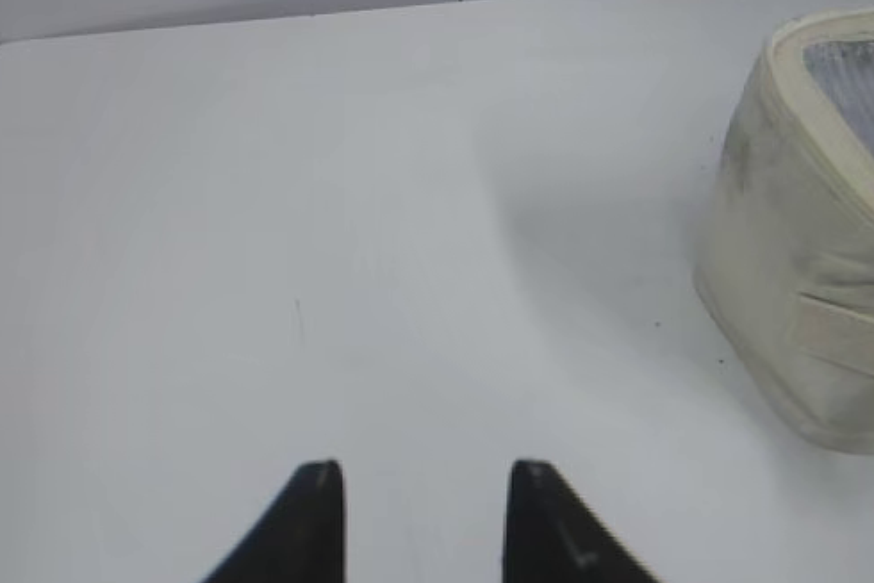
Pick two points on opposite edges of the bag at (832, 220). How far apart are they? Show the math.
True size ≈ 19.4 cm
Edge pixels: (832, 13), (832, 450)
Apparent size = 450 − 13 = 437 px
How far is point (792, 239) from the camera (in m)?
0.358
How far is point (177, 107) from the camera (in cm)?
62.3
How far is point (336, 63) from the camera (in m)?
0.653
